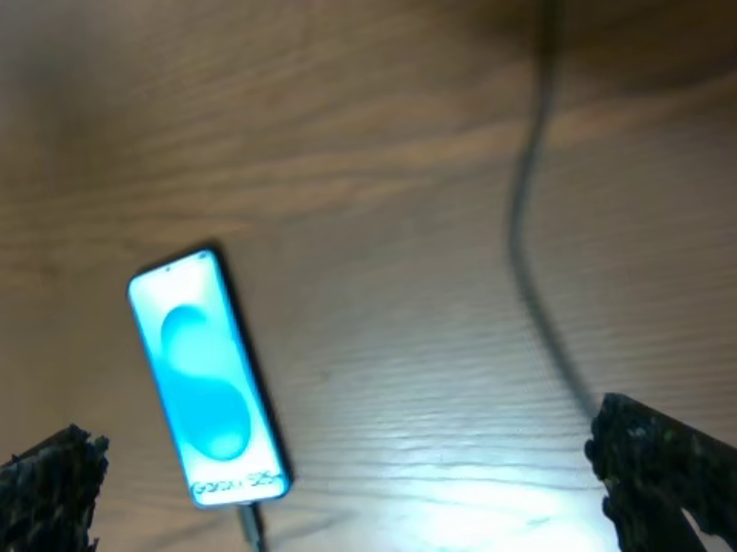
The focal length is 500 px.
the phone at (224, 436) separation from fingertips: 23.3 centimetres
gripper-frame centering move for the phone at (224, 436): left by 6.3 centimetres and down by 14.9 centimetres
